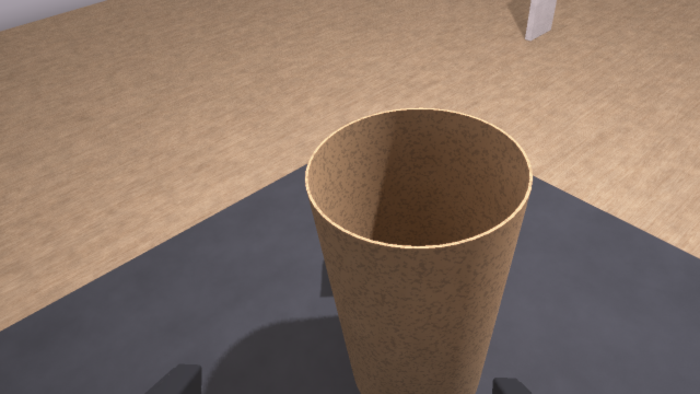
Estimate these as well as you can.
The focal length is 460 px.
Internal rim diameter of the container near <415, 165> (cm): 12.2
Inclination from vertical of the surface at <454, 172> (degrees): 2
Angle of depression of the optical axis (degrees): 41
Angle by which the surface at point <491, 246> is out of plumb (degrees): 2
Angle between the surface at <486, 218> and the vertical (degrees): 2
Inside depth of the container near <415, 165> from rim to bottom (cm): 21.1
